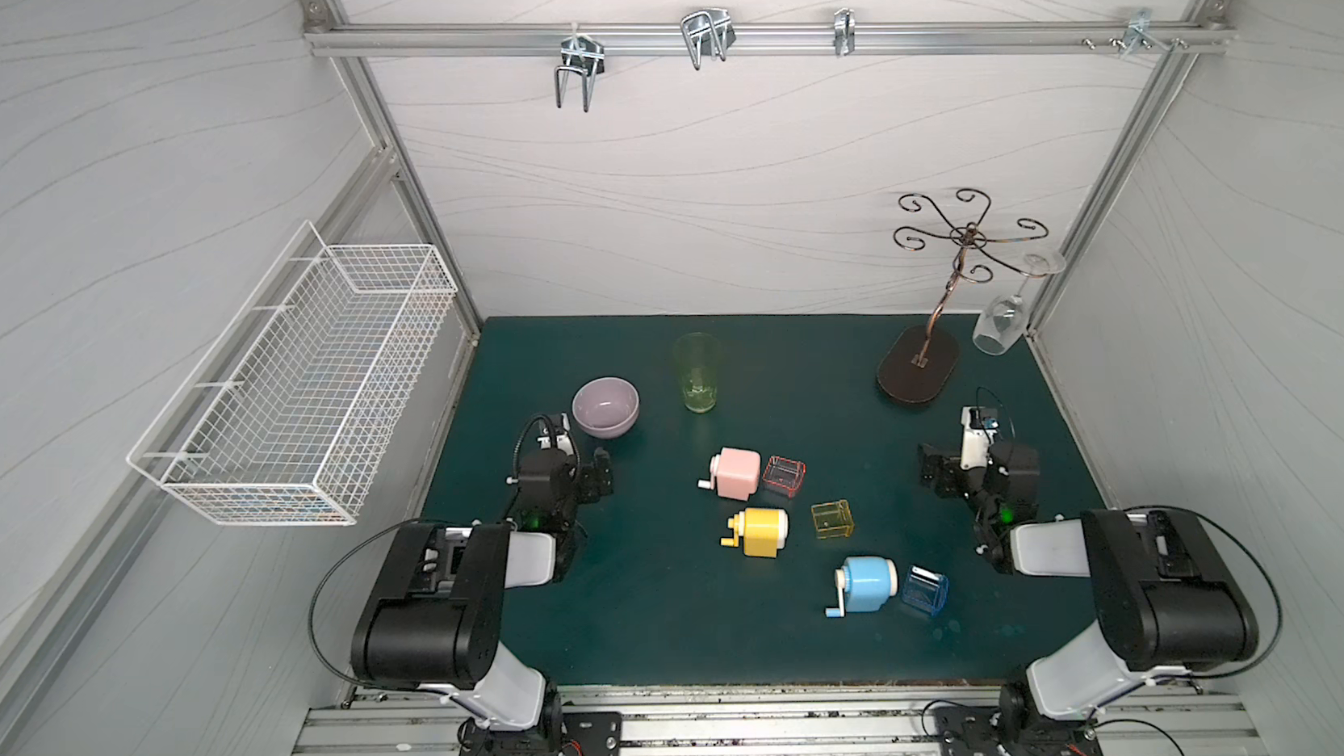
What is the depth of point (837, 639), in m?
0.836
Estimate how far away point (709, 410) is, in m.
1.085
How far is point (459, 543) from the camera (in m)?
0.532
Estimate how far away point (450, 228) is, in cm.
109.6
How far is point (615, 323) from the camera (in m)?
1.208
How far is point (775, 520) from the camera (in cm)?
85.9
